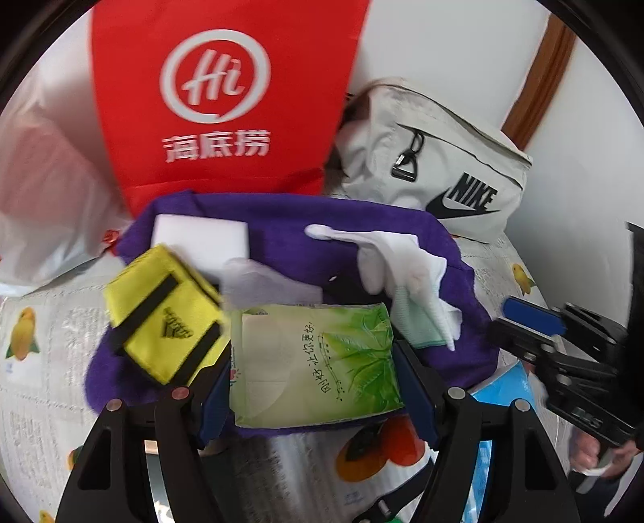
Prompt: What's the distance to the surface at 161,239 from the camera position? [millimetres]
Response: 160mm.

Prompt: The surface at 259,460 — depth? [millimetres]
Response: 142mm.

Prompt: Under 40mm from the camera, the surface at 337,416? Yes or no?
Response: No.

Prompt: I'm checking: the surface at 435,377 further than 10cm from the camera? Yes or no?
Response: No.

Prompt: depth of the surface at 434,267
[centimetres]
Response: 23cm.

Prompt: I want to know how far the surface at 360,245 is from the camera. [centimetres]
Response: 23cm.

